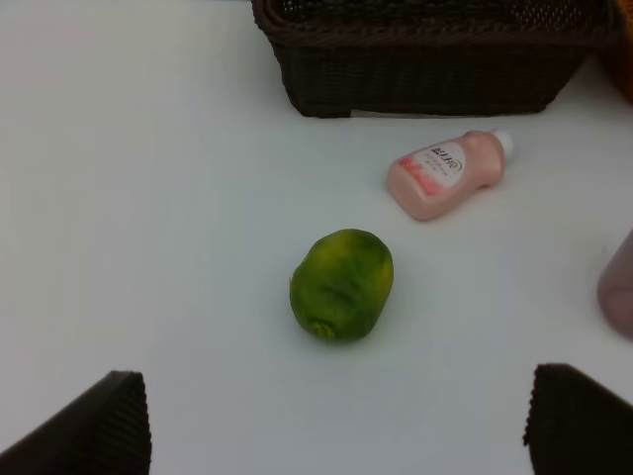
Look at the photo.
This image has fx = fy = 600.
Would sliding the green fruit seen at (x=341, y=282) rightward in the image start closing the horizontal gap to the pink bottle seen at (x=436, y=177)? yes
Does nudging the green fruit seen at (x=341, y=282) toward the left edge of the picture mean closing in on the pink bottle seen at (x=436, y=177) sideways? no
